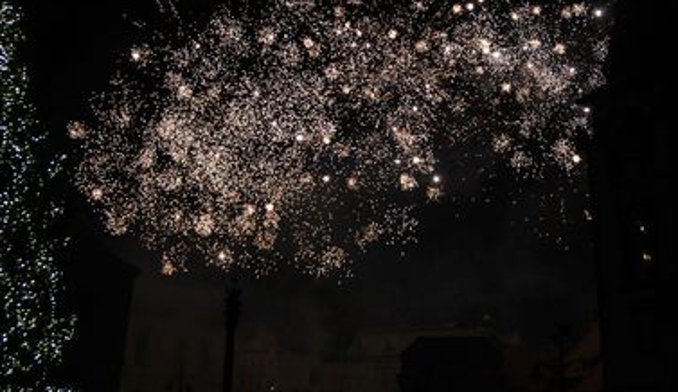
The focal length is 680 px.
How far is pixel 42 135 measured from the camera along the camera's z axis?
59.8ft

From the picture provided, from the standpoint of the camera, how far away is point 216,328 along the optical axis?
2973 inches

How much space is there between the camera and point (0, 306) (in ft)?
54.3

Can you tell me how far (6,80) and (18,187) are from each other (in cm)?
286

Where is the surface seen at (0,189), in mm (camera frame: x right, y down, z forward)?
(-8756, -160, 17067)

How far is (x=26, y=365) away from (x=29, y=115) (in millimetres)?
6637

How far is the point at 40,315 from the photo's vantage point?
57.6 feet

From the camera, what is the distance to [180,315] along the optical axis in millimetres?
70975

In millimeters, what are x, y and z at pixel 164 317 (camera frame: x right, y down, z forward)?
(-17988, 12498, 68788)

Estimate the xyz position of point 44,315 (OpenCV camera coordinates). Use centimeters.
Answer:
(-789, 320, 1770)

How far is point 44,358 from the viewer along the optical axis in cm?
1753

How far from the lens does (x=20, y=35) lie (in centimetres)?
1776

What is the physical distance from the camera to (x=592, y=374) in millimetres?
46539

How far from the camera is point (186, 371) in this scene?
68.5 metres
